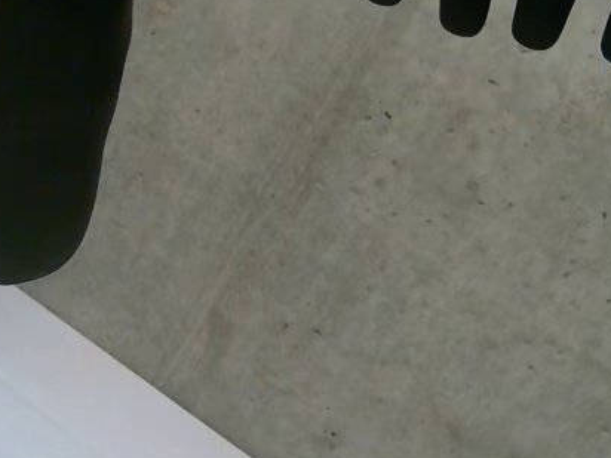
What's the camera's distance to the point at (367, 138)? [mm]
679 mm

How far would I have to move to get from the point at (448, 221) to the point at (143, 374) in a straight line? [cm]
41.6 cm

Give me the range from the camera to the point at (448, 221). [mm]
647 mm

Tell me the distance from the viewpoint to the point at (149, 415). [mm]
665 mm

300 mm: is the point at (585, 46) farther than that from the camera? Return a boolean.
true

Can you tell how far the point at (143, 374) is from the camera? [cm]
74.1 cm

